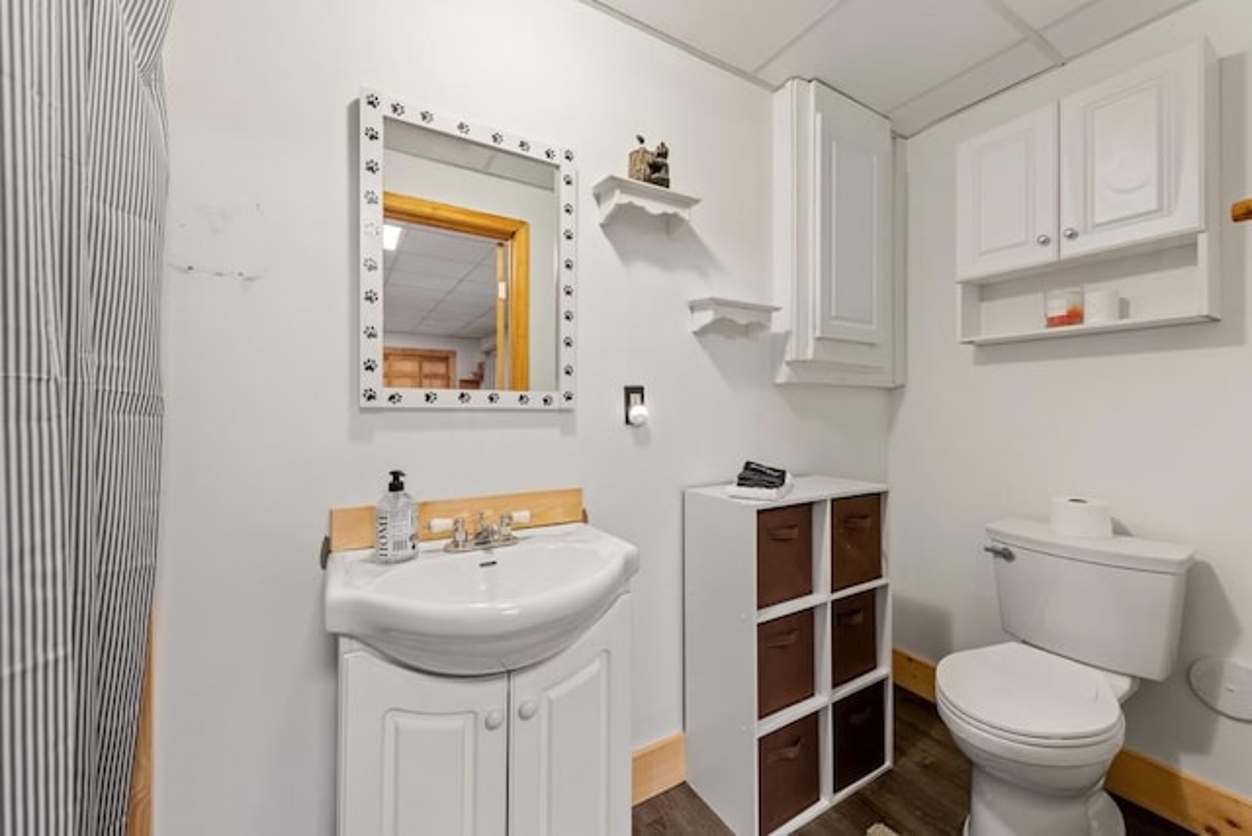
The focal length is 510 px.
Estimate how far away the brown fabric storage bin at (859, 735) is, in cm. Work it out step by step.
Edges: (882, 680), (834, 791)
Real span ≈ 38.8 cm
Apparent span = √((882 − 834)² + (791 − 680)²) = 121 px
Distance from the camera = focal length × real span / apparent span = 510 × 38.8 / 121 = 163.5 cm
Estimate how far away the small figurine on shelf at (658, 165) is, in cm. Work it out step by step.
Edges: (662, 141), (665, 187)
Real span ≈ 13.9 cm
Apparent span = √((665 − 662)² + (187 − 141)²) = 46 px
Distance from the camera = focal length × real span / apparent span = 510 × 13.9 / 46 = 154.1 cm
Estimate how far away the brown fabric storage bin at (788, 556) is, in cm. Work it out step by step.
Edges: (784, 506), (785, 602)
Real span ≈ 27.5 cm
Apparent span = √((785 − 784)² + (602 − 506)²) = 96 px
Distance from the camera = focal length × real span / apparent span = 510 × 27.5 / 96 = 146.1 cm
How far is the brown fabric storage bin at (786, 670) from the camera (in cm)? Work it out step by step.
Edges: (810, 609), (760, 717)
Real span ≈ 34.5 cm
Apparent span = √((810 − 760)² + (717 − 609)²) = 119 px
Distance from the camera = focal length × real span / apparent span = 510 × 34.5 / 119 = 147.9 cm
